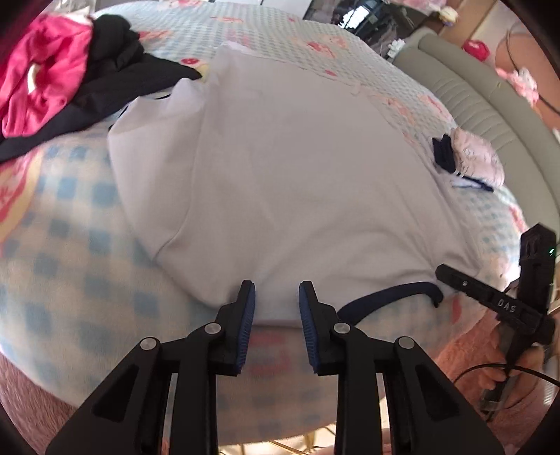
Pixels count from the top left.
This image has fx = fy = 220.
> Is it point (187,114) or point (312,185) that's closer to the camera?
Options: point (187,114) | point (312,185)
point (187,114)
> For this image, determine the depth of the white shirt seen at (298,168).
Options: 16.8 cm | 9.6 cm
16.8 cm
> Let me know the depth of point (228,150).
Options: 14.8 cm | 9.4 cm
14.8 cm
> Could you estimate how far point (406,72) is from the camera?
Options: 47.5 cm | 25.4 cm | 13.5 cm | 89.0 cm
89.0 cm
> In this picture, how far from the camera is point (412,180)?
Options: 10.4 cm | 4.8 cm | 22.6 cm
22.6 cm
> In three-dimensional space, how far apart are the white shirt seen at (298,168) and point (238,70)?
Options: 13.2 cm | 22.1 cm
22.1 cm
> Which is the more faraway one, point (238,70) or point (101,205)?
Options: point (238,70) | point (101,205)
point (238,70)
